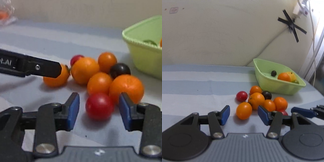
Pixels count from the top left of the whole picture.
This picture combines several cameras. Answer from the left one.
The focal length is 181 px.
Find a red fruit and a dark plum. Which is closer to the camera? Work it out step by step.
Red fruit: at (99, 106), depth ≈ 17.2 cm
Dark plum: at (120, 70), depth ≈ 22.8 cm
Comparison: 17.2 < 22.8
Answer: red fruit
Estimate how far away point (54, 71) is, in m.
0.192
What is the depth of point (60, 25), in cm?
46.6
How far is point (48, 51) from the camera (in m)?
0.329
